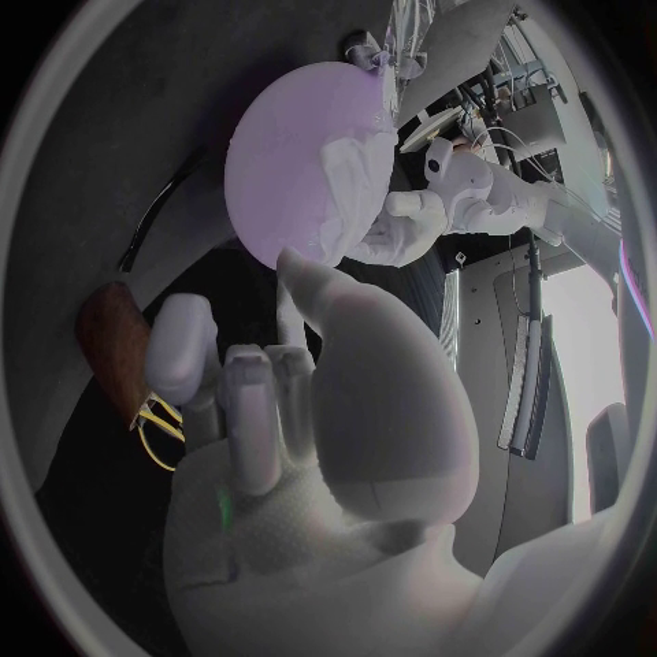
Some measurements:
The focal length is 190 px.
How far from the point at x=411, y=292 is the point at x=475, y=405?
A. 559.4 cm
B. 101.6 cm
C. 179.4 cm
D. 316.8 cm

B

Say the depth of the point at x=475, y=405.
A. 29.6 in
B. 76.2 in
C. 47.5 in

C

